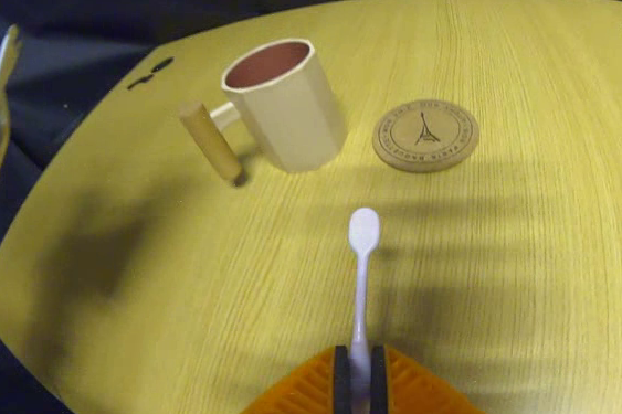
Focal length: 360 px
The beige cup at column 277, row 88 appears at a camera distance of 24.1 cm.
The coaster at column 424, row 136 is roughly 9.0 cm across.
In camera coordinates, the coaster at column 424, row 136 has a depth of 29.3 cm.
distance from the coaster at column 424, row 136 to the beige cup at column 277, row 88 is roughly 13.0 cm
